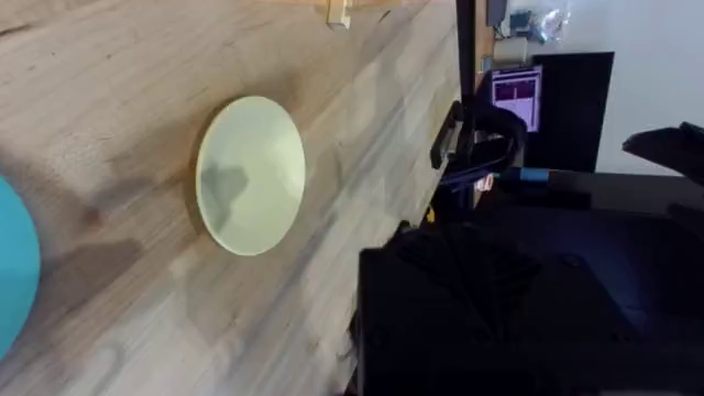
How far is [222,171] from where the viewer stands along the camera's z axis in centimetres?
26.7

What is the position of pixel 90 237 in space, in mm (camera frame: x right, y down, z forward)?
(-127, 17, 197)

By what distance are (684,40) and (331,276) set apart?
202.4 cm

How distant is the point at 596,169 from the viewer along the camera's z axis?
80.76 inches

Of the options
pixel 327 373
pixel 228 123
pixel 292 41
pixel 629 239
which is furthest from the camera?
pixel 629 239

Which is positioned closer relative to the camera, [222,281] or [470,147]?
[222,281]

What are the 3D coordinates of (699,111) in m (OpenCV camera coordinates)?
(1.545, -0.397, 1.765)

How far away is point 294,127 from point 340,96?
9.7cm

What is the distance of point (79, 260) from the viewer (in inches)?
7.60

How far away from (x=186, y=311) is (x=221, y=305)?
0.031 m

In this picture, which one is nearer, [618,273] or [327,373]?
[327,373]

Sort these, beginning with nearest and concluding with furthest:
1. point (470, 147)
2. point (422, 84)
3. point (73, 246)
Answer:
1. point (73, 246)
2. point (422, 84)
3. point (470, 147)

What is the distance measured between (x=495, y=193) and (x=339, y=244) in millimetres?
1938

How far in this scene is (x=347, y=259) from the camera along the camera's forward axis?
450mm

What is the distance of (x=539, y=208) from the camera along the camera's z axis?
1977mm

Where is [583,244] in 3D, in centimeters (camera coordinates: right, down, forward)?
(104.9, 19.2, 178.9)

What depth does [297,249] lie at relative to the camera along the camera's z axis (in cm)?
36.0

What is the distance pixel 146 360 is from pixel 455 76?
734 mm

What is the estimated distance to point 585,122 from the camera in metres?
1.897

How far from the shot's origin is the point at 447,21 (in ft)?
2.307

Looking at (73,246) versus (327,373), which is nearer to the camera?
(73,246)

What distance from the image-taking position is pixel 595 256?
5.700 ft

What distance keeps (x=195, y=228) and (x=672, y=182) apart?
2.392 m
